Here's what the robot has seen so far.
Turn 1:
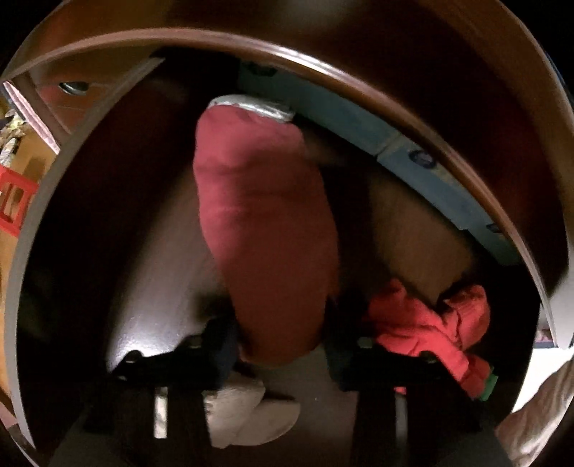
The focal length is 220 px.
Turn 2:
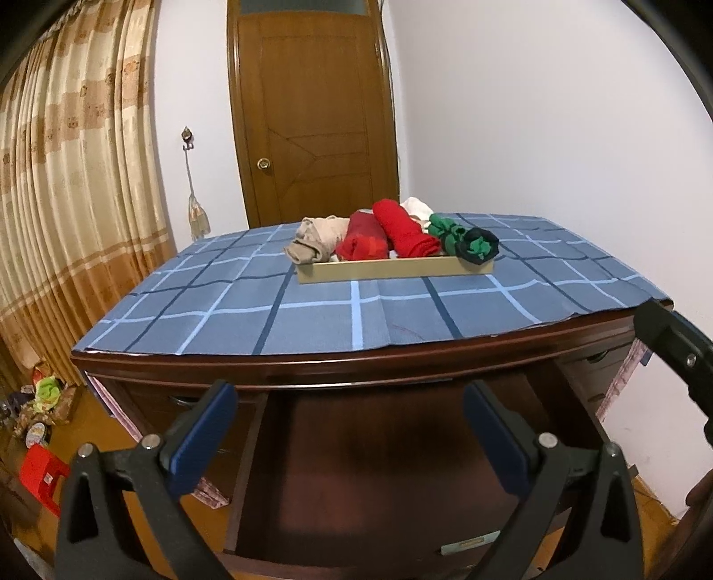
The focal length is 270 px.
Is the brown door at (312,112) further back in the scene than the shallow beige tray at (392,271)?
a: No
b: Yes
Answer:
b
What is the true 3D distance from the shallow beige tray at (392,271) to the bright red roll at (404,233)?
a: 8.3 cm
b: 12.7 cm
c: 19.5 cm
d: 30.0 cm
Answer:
a
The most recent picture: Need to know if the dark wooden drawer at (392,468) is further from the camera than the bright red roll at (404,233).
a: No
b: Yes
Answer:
a
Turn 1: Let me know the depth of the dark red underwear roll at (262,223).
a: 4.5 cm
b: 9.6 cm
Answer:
b
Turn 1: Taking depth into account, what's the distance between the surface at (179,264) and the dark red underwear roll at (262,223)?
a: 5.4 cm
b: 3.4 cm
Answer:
a
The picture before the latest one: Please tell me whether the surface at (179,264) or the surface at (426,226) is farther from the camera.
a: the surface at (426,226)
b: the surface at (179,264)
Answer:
a
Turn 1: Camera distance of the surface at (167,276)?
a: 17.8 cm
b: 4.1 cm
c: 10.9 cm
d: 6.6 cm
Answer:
c
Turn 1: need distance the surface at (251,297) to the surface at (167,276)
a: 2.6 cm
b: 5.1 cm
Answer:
b
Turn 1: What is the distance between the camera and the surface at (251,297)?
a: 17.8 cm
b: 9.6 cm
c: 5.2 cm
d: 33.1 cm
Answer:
b
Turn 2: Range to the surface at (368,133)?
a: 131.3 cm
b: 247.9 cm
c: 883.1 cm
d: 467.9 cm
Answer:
a
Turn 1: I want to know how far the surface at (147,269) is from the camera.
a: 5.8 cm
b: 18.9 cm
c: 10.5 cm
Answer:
c
